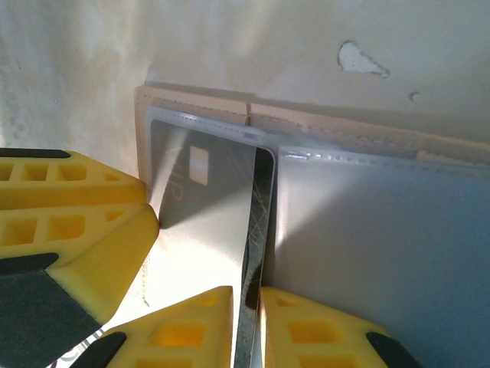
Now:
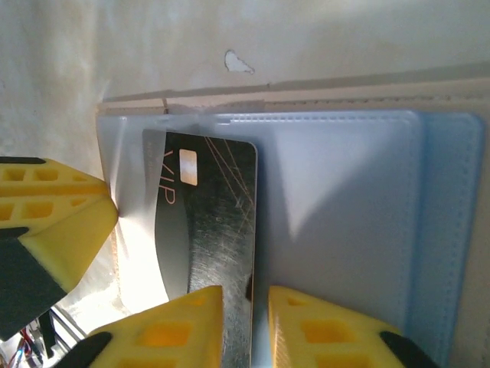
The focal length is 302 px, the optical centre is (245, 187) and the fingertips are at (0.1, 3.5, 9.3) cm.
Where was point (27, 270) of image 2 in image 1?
[56, 304]
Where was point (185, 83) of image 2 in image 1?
[269, 83]
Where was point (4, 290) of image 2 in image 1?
[26, 327]
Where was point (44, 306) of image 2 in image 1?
[74, 341]
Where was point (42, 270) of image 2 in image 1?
[74, 303]
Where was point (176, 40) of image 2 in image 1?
[260, 24]
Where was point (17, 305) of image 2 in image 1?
[43, 342]
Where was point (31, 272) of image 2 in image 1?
[61, 306]
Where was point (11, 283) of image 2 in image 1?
[36, 319]
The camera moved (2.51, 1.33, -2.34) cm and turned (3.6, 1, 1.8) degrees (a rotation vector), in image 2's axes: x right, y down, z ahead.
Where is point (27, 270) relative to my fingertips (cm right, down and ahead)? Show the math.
In image 1: (56, 304)
Lens distortion: small
With the camera's turn undone = (56, 304) rotated by (-3.6, -1, -1.8) degrees = (47, 334)
Parallax in y = 334 - 270 = 64 px
Pixels from centre = 334 - 187 = 147 px
Depth = (focal length * move down - pixels from centre * move ahead) / parallax = (302 * 1.33 - 147 * (-2.34)) / 64 = (401.66 - (-343.98)) / 64 = 745.64 / 64 = 11.7 cm
Right of the camera: about -8.6 cm
Down from the camera: about 3.3 cm
From the fingertips = (right, down, depth) - fingertips = (-8.6, 3.3, 11.7) - (0.1, 3.5, 9.3) = (-8.7, -0.2, 2.4) cm
Between the fingers? no
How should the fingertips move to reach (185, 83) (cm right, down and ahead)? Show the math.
In image 1: (269, 83)
Lens distortion: small
With the camera's turn undone = (269, 83) rotated by (-3.6, -1, -1.8) degrees = (260, 103)
Parallax in x = 260 - 185 = 75 px
Pixels from centre = 260 - 245 = 15 px
Depth = (focal length * move right - pixels from centre * move ahead) / parallax = (302 * 2.51 - 15 * (-2.34)) / 75 = (758.02 - (-35.1)) / 75 = 793.12 / 75 = 10.6 cm
Right of the camera = (x - centre x) * depth / focal length = (185 - 245) * 10.6 / 302 = -2.1 cm
Down from the camera = (y - centre y) * depth / focal length = (83 - 187) * 10.6 / 302 = -3.7 cm
From the fingertips = (right, down, depth) - fingertips = (-2.1, -3.7, 10.6) - (0.1, 3.5, 9.3) = (-2.2, -7.2, 1.3) cm
Between the fingers? no
